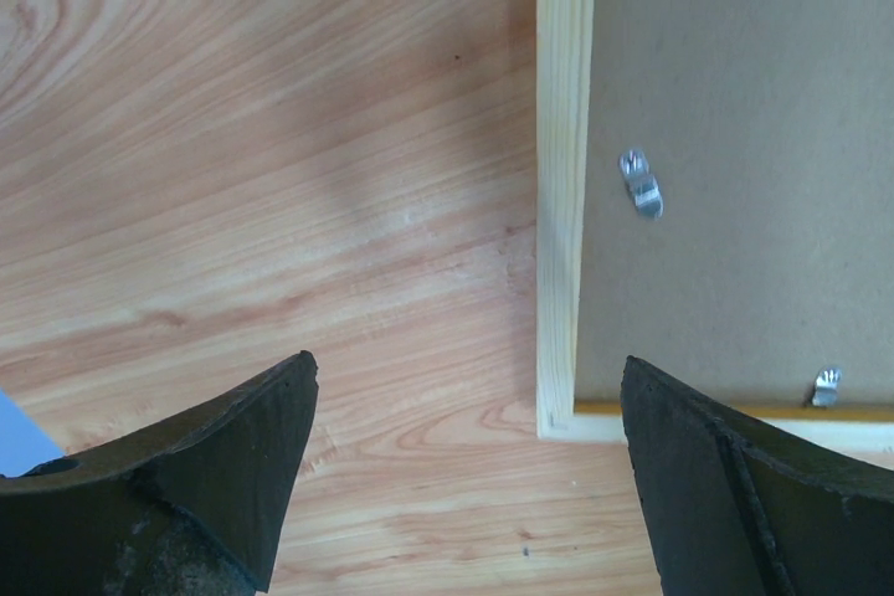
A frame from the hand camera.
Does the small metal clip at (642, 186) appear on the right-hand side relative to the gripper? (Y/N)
Y.
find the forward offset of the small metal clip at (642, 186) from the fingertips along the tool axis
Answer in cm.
5.7 cm.
